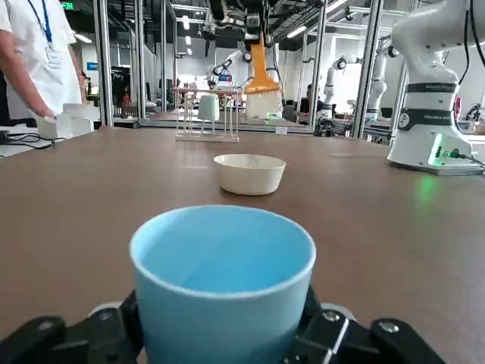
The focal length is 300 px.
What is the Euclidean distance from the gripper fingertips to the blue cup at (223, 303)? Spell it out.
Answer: seven centimetres
